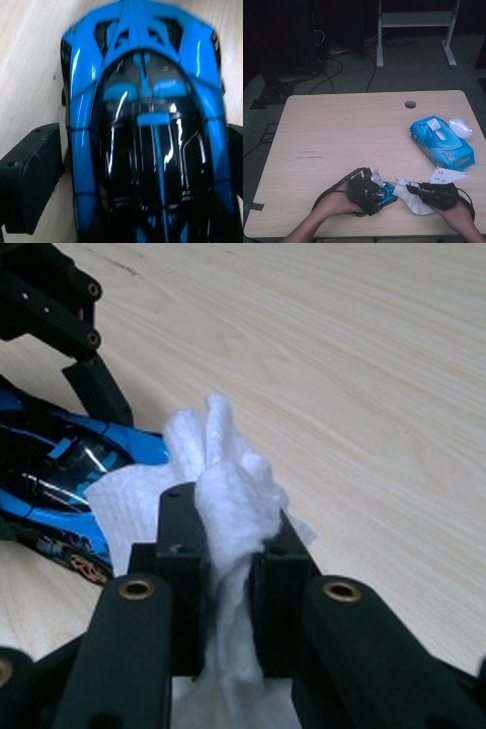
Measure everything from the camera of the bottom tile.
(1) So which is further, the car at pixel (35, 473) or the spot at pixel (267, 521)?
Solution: car at pixel (35, 473)
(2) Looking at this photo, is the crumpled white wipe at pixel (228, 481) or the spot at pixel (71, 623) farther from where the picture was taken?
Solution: spot at pixel (71, 623)
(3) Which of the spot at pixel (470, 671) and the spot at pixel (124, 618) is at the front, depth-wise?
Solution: spot at pixel (124, 618)
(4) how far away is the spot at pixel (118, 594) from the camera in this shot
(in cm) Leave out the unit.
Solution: 6.5
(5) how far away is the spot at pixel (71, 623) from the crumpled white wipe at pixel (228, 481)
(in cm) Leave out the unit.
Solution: 10.1
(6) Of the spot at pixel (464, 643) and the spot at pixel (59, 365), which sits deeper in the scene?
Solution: spot at pixel (59, 365)
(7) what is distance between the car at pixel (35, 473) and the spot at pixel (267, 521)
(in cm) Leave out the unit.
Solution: 12.2
